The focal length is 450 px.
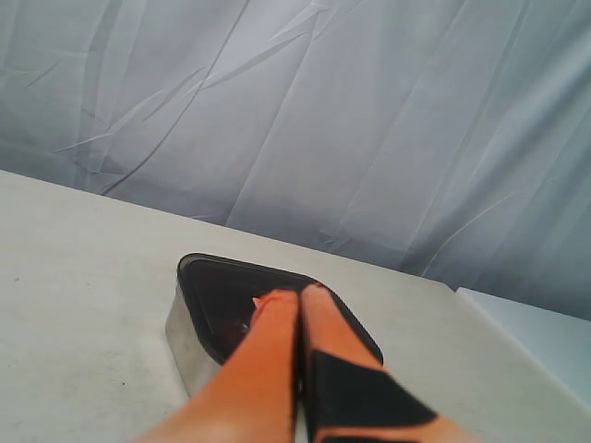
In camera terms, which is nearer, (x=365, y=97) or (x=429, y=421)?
(x=429, y=421)

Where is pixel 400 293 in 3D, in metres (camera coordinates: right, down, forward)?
(0.216, 0.190, 0.930)

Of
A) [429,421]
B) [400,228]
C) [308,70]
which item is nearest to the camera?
[429,421]

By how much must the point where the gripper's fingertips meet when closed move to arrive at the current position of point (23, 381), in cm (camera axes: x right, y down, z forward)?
(-20.7, 10.5, 22.8)

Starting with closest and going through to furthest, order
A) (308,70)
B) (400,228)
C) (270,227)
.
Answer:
(308,70), (270,227), (400,228)

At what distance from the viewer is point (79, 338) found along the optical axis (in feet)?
1.36

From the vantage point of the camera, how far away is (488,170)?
1082 mm

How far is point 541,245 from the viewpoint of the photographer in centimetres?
130.6

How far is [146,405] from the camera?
383mm

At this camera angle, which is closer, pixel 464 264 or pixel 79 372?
pixel 79 372

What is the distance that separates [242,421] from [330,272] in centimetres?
79.6

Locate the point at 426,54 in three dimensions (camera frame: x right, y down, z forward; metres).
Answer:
(0.254, -0.282, 0.882)

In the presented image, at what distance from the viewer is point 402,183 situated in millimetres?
1017

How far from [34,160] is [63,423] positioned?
483 mm

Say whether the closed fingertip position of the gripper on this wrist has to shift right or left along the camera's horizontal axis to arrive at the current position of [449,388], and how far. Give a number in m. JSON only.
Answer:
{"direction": "right", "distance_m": 0.224}

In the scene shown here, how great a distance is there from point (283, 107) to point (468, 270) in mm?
739

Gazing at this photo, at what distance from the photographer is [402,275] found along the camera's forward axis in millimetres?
1054

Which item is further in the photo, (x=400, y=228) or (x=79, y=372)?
(x=400, y=228)

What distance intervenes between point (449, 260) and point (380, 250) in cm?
22.0

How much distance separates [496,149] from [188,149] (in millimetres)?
701

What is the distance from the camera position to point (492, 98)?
98.2 cm

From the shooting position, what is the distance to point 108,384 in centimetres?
38.4

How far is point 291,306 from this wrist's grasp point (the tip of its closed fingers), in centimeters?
1.8

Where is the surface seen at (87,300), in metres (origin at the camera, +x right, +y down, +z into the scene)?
(-0.209, 0.100, 0.463)

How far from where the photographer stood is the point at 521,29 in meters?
0.93

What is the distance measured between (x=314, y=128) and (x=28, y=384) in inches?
25.10

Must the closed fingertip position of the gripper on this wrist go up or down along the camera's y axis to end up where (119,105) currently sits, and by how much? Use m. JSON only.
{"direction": "up", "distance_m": 0.182}
